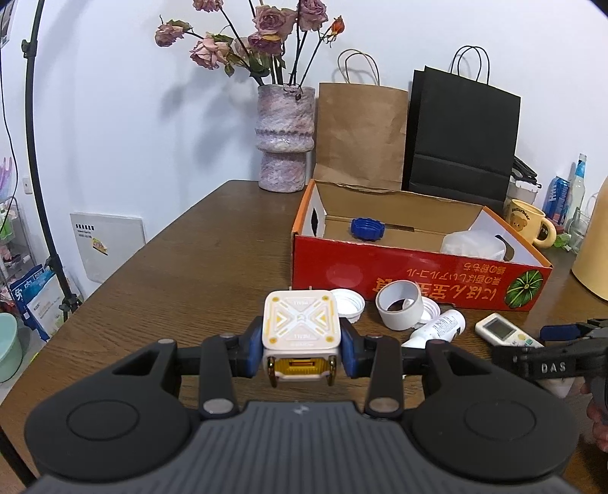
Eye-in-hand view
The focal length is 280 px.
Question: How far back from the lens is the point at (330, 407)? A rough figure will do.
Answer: 0.06 m

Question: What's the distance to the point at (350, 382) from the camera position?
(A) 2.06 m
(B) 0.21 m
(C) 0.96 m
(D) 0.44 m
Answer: (B)

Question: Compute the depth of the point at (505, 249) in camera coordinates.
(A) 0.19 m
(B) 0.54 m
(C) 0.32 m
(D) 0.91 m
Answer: (C)

